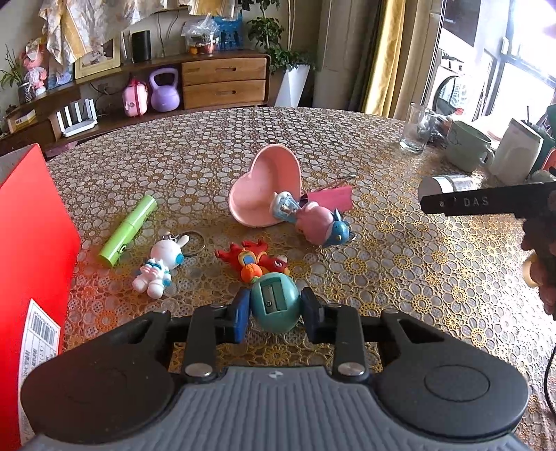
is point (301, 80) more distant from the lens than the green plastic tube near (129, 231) yes
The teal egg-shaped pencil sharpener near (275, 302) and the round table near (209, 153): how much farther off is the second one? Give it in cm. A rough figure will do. 20 cm
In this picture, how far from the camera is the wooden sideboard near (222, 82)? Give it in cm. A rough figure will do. 132 cm
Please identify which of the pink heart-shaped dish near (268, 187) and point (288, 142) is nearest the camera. the pink heart-shaped dish near (268, 187)
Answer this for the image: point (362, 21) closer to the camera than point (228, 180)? no
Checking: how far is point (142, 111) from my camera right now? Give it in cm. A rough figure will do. 126 cm
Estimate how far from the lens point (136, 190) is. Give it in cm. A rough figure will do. 26 cm
